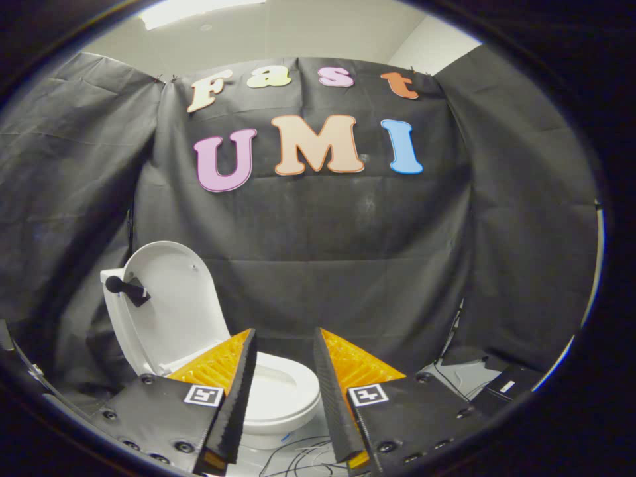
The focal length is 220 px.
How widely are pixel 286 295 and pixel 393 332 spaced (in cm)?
51.6

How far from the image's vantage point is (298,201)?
788 millimetres

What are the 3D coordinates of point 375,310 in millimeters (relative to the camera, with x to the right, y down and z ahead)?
(248, 340, 845)

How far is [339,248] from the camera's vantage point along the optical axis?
0.822 metres

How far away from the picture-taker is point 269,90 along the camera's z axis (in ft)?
2.352

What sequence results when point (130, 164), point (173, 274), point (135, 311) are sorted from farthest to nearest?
point (130, 164) → point (173, 274) → point (135, 311)

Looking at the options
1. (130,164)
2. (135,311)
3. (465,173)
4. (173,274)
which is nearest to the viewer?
(135,311)

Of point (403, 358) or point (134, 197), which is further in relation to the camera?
point (403, 358)

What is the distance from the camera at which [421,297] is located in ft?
2.762

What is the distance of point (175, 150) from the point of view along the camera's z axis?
0.753 meters

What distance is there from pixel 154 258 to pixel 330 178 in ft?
2.178

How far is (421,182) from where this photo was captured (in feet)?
2.655

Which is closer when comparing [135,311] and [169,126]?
[135,311]

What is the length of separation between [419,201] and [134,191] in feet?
4.180

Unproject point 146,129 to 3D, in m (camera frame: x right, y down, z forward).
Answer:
(-0.810, -0.644, 0.679)

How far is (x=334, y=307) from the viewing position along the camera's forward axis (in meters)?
0.836

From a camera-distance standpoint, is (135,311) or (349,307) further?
(349,307)

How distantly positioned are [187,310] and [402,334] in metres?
0.880

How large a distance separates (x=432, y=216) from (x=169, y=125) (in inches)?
51.56

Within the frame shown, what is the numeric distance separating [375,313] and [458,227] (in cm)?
58.3

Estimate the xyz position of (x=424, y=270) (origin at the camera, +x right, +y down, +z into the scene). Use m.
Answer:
(0.466, 0.151, 0.848)

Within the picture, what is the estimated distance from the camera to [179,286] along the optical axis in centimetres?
54.9

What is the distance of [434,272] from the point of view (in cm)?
84.2
